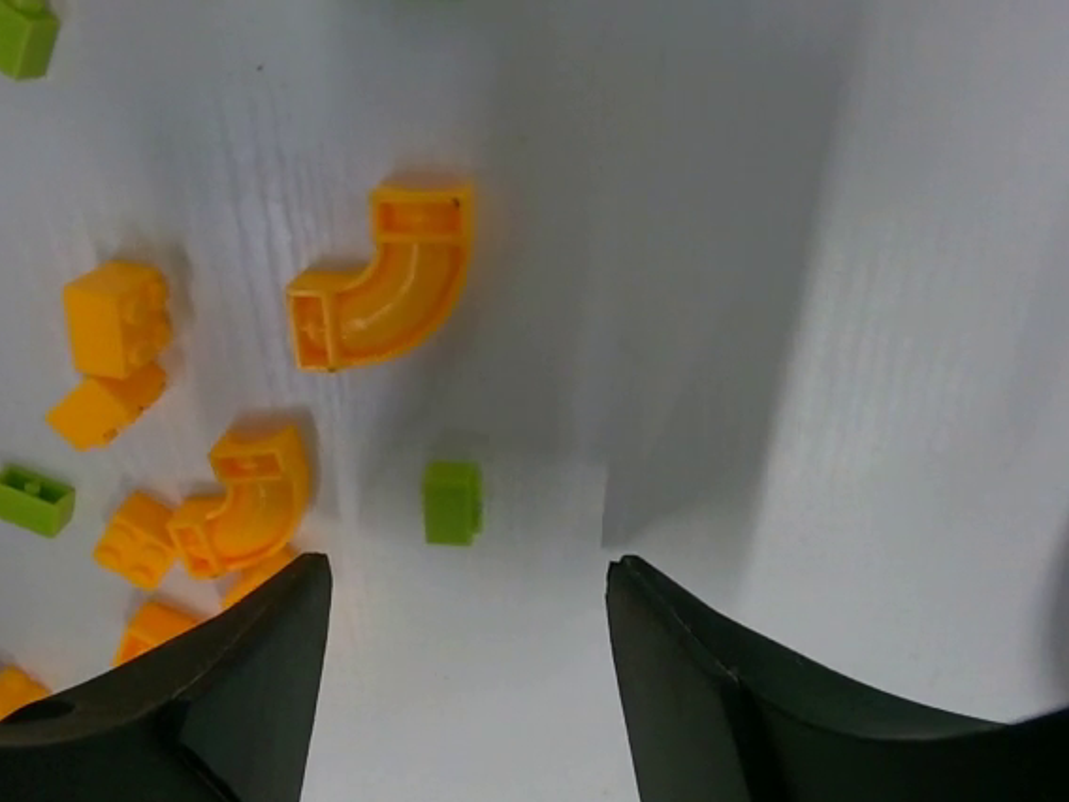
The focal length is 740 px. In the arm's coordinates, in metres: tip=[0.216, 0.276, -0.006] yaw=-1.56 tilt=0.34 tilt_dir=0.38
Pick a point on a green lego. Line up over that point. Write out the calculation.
Green lego: at (452, 488)
Spot straight below the gripper: (470, 547)
Offset right in the picture ≈ -0.004 m
Offset up in the picture ≈ 0.014 m
Picture right, in the arm's axes = (cos(yaw), sin(yaw)) = (cos(-1.56), sin(-1.56)) = (0.011, -1.000)
Picture up, in the arm's axes = (-sin(yaw), cos(yaw)) = (1.000, 0.011)
Move = offset right × picture right + offset up × picture up = -0.004 × (0.011, -1.000) + 0.014 × (1.000, 0.011) = (0.014, 0.004) m
Goal = tip + move = (0.216, 0.276) + (0.014, 0.004) = (0.230, 0.280) m
Length of the move = √(0.014² + 0.004²) = 0.015 m
Lined up to begin with (within 0.02 m)? 0.015 < 0.02, so yes
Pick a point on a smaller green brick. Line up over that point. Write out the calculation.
Smaller green brick: at (29, 499)
Spot straight below the gripper: (470, 547)
Offset right in the picture ≈ -0.098 m
Offset up in the picture ≈ 0.005 m
Picture right, in the arm's axes = (cos(yaw), sin(yaw)) = (cos(-1.56), sin(-1.56)) = (0.011, -1.000)
Picture up, in the arm's axes = (-sin(yaw), cos(yaw)) = (1.000, 0.011)
Move = offset right × picture right + offset up × picture up = -0.098 × (0.011, -1.000) + 0.005 × (1.000, 0.011) = (0.004, 0.098) m
Goal = tip + move = (0.216, 0.276) + (0.004, 0.098) = (0.220, 0.374) m
Length of the move = √(0.004² + 0.098²) = 0.098 m
Lined up to begin with (within 0.02 m)? 0.098 ≥ 0.02, so no
